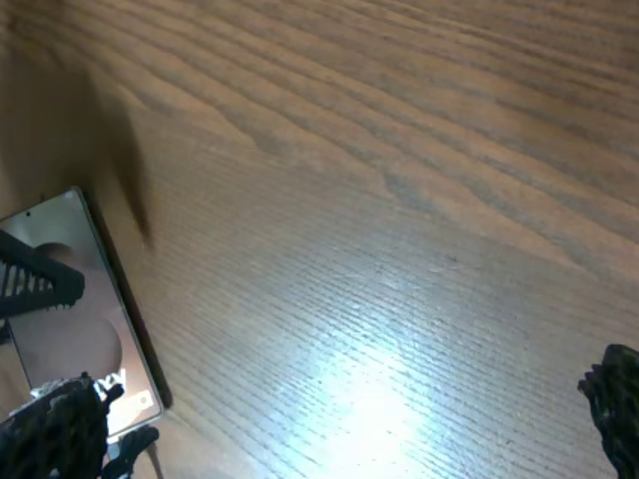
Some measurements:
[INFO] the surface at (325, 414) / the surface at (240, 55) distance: 8.3 in.
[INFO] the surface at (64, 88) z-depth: 13.4 in.
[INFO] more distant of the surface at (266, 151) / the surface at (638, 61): The surface at (266, 151).
